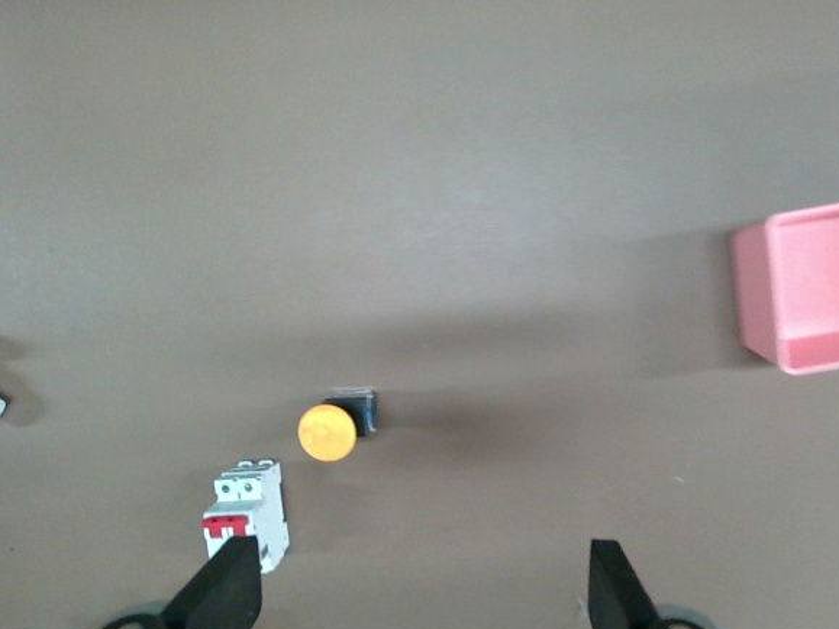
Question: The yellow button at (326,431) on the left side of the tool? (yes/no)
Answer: Yes.

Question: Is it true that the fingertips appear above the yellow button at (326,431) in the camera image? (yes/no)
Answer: No.

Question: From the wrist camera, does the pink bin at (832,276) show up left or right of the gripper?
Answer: right

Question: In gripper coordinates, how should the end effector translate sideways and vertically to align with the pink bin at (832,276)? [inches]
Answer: right 11.9, up 3.4

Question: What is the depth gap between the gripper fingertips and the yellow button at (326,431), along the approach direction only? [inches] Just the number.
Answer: 8.5

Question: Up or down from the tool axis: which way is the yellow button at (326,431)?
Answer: down

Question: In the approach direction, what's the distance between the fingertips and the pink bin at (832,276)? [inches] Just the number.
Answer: 11.2

